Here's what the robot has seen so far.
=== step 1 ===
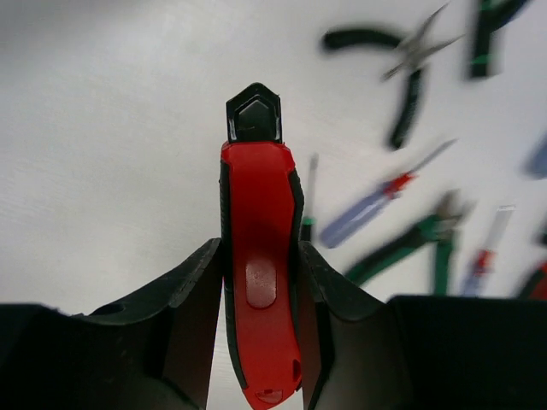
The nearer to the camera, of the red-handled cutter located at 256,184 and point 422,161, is the red-handled cutter located at 256,184.
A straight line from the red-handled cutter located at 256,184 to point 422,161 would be 20.2 centimeters long.
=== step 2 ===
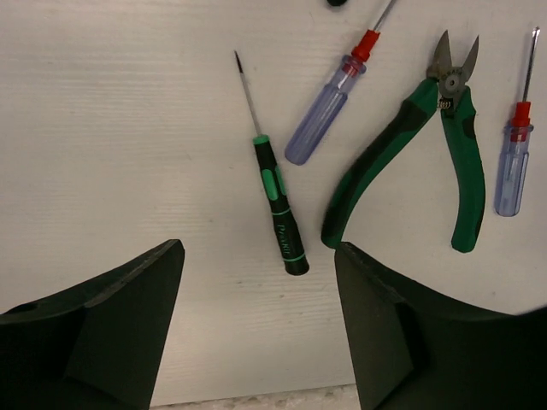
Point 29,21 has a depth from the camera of 16.5 centimeters.
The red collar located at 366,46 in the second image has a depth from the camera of 18.6 centimeters.
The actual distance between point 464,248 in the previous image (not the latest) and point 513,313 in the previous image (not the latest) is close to 32.0 centimeters.
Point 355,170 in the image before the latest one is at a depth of 26.3 centimeters.
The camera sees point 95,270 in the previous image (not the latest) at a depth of 24.3 centimeters.
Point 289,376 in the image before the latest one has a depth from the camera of 14.9 centimeters.
